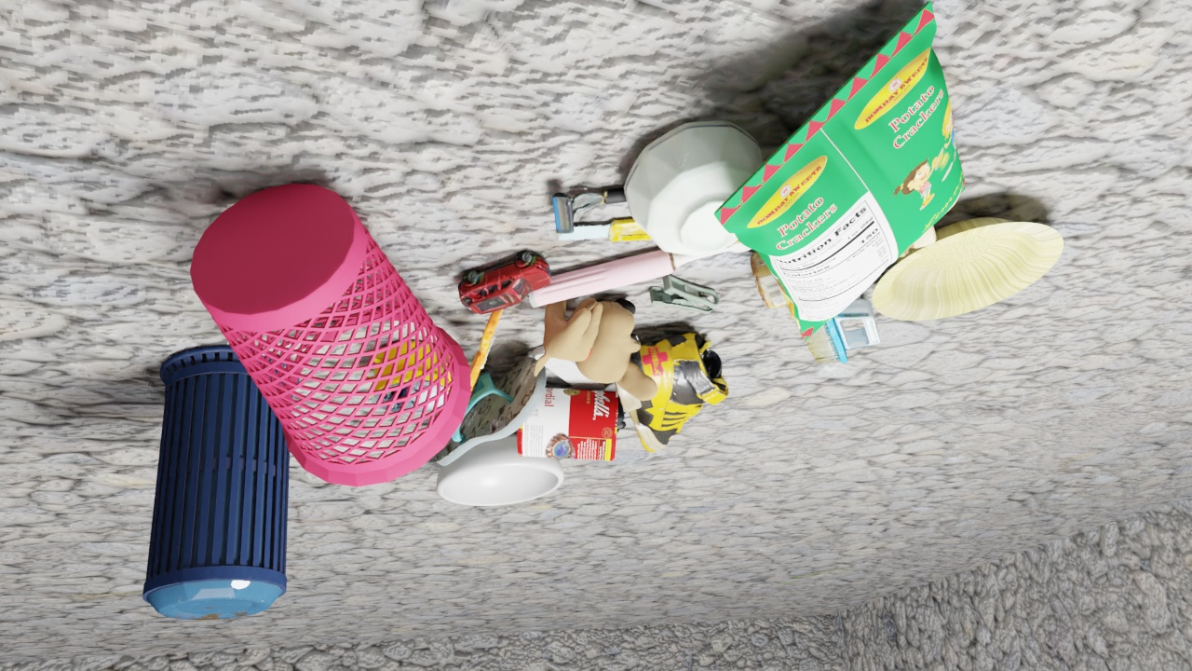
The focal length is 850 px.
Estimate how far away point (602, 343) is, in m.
0.822
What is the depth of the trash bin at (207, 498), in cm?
87.3
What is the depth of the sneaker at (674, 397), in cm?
102.4
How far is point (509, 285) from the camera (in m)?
0.788
